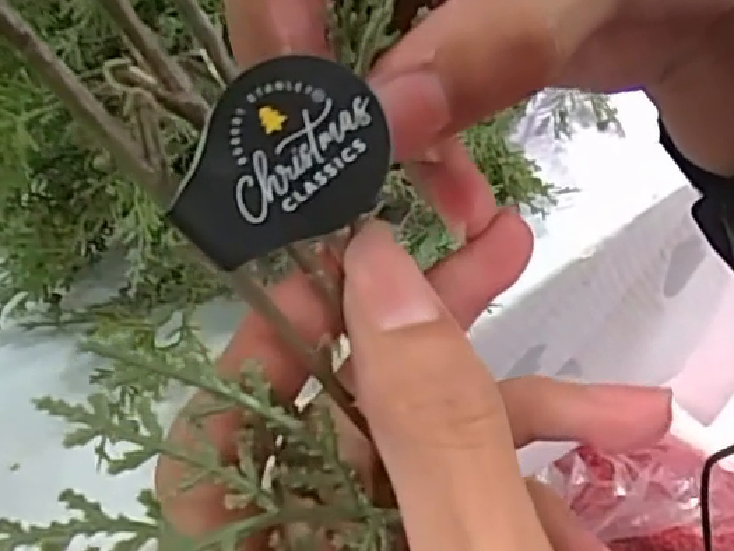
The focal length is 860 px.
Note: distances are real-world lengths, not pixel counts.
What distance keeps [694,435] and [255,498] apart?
99.8cm

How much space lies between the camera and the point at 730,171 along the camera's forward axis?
245 millimetres

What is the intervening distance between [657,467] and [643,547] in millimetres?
85

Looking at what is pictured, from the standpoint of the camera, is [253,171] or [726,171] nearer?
[253,171]

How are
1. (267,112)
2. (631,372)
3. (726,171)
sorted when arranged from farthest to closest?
(631,372) > (726,171) > (267,112)

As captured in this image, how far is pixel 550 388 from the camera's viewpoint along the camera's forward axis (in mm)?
157

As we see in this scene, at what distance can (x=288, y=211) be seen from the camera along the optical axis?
12.0cm

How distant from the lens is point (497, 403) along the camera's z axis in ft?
0.407

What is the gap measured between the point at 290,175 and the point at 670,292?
64.6 centimetres

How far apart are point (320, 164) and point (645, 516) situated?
796 millimetres

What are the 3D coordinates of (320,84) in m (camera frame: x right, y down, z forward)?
(-0.006, -0.025, 0.114)

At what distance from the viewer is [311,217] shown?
12.1 centimetres

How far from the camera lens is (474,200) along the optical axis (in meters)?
0.152

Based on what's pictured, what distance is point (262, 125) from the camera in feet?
0.377

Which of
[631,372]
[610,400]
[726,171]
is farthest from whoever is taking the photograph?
[631,372]

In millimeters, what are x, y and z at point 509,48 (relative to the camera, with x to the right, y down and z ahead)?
(22, -35, 131)

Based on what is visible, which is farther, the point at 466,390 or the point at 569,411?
the point at 569,411

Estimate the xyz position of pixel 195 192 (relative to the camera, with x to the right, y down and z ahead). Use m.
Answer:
(-0.023, -0.011, 0.116)

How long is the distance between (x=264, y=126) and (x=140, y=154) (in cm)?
32.3

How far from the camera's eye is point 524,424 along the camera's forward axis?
0.155 metres

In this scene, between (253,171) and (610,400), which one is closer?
(253,171)

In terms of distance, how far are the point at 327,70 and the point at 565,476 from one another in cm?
77.3

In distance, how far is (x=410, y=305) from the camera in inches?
5.33
